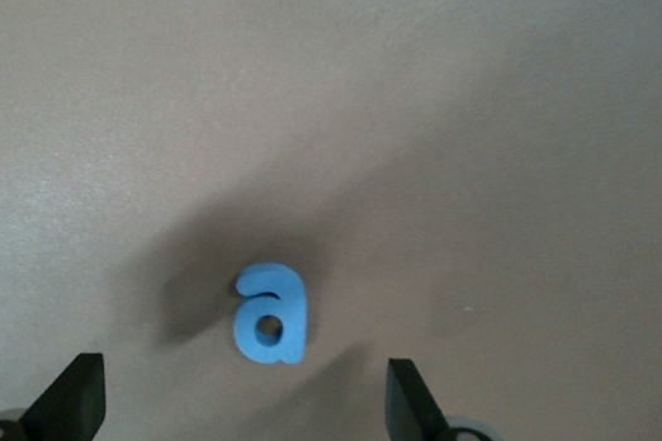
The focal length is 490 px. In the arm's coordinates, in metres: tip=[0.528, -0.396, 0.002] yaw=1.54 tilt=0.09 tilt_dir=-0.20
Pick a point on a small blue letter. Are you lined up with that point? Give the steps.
Small blue letter: pixel (272, 314)
Where the gripper would land: (247, 367)
Gap right in the image ≈ 0.009 m
Gap up in the image ≈ 0.021 m
Image right, in the arm's axes = (cos(yaw), sin(yaw)) = (cos(1.54), sin(1.54)) = (0.031, 1.000)
Image up, in the arm's axes = (-sin(yaw), cos(yaw)) = (-1.000, 0.031)
Move = gap right × image right + gap up × image up = 0.009 × (0.031, 1.000) + 0.021 × (-1.000, 0.031) = (-0.021, 0.010) m
Goal = tip + move = (0.528, -0.396) + (-0.021, 0.010) = (0.507, -0.386) m
Length of the move = √((-0.021)² + 0.010²) = 0.023 m
Lined up (within 0.02 m)? 0.023 ≥ 0.02, so no
